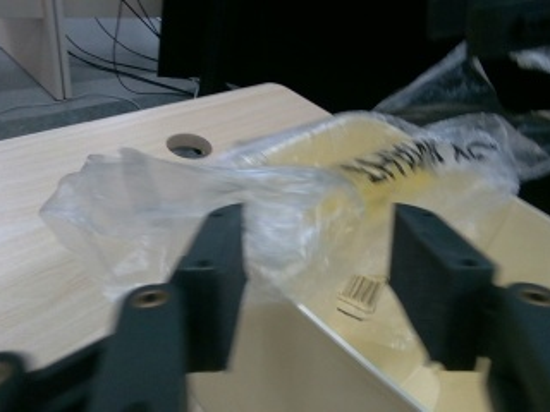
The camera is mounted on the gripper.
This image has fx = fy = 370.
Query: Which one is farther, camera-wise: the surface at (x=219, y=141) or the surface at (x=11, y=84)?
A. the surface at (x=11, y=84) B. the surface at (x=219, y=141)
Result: A.
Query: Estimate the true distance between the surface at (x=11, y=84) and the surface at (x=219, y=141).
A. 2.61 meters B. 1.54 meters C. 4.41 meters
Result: B.
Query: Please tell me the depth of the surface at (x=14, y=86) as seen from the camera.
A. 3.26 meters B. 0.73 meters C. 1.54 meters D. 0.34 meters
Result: C.
